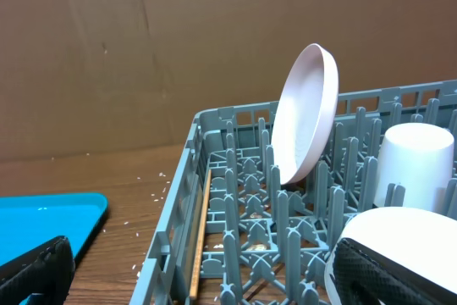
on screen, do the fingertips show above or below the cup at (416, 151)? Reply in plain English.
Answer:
The fingertips appear below the cup at (416, 151) in the 2D image.
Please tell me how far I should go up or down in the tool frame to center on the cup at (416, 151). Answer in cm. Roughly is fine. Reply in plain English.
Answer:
The up/down offset of the cup at (416, 151) from the tool axis, in gripper coordinates, is 4 centimetres down.
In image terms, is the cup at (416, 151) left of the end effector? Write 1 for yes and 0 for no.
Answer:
0
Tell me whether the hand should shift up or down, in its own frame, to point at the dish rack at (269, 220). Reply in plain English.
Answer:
For pointing at the dish rack at (269, 220), the required vertical shift in the tool frame is down.
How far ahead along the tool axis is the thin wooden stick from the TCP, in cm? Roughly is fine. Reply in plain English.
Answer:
Looking down the gripper's axis, the fingertips are behind the thin wooden stick by 13 centimetres.
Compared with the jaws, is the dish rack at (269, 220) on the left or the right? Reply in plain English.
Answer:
Relative to the gripper, the dish rack is on the right.
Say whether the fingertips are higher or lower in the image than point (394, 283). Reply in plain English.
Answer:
The fingertips are higher in the image.
